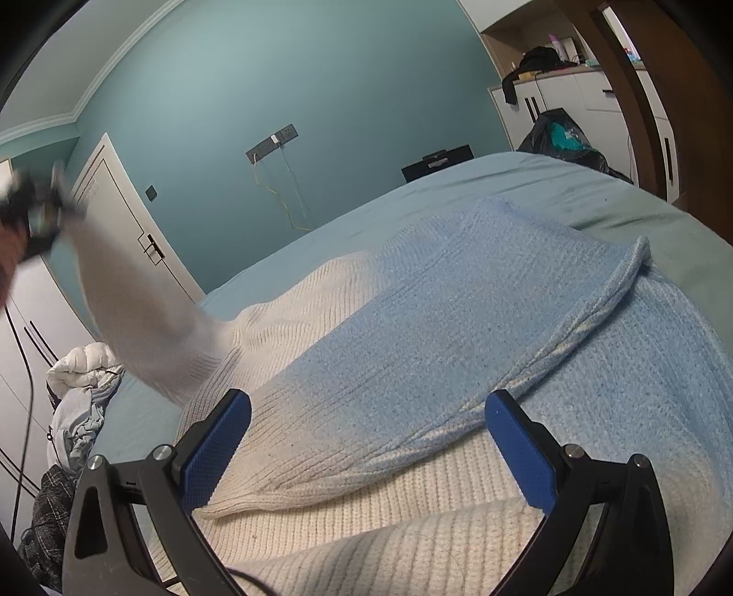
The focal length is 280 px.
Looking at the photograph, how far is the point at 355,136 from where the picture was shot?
1.54 metres

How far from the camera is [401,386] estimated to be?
0.762 feet

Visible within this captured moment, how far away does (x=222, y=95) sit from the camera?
1247mm

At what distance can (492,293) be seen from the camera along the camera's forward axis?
0.849 feet

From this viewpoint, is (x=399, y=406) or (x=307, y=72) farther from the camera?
(x=307, y=72)

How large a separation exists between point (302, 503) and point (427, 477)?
104 mm

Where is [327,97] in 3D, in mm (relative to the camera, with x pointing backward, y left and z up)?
(-1380, 237, 1335)

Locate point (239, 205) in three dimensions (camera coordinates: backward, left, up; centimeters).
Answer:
(-169.1, 85.6, 72.6)

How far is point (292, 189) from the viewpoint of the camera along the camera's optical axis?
1694 mm

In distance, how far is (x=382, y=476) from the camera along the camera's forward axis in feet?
0.63

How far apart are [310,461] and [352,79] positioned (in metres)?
1.93

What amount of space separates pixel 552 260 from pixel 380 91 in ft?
5.77

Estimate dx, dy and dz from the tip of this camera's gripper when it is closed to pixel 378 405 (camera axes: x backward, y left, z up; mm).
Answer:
(-98, -10, -41)

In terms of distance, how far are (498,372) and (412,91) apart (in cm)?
189.6

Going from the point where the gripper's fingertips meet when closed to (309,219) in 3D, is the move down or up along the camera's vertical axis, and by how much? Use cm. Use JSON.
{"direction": "up", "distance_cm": 65.8}

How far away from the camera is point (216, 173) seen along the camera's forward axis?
1.54 meters

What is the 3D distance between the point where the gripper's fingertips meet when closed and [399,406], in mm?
102

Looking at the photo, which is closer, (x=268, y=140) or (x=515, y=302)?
(x=515, y=302)

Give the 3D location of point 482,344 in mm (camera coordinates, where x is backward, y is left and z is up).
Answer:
(-225, -99, -27)

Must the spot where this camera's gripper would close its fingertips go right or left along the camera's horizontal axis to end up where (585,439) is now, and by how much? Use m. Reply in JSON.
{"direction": "right", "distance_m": 0.155}

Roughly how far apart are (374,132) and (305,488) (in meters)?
1.86

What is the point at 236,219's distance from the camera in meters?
1.74

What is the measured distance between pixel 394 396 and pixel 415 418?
0.03m

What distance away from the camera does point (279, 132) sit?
1470 millimetres
